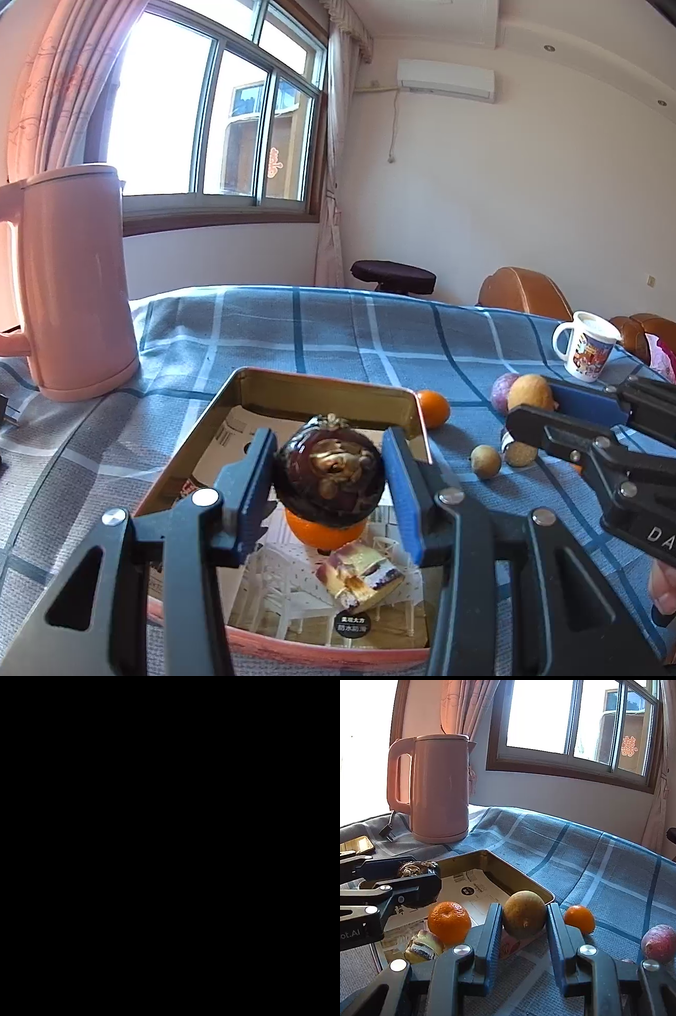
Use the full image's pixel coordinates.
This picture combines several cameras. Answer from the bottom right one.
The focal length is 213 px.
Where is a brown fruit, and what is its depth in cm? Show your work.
Location: (524, 913)
Opposite edges: (524, 890), (524, 938)
Apparent span = 938 - 890 = 48 px
Physical span ≈ 2.7 cm
Distance = focal length * physical span / apparent span = 213 * 2.7 / 48 = 12.0 cm
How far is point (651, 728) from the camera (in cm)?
164.7
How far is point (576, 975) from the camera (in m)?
0.07
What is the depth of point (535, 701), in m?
1.15
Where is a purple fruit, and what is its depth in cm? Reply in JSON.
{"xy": [660, 943], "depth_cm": 19.1}
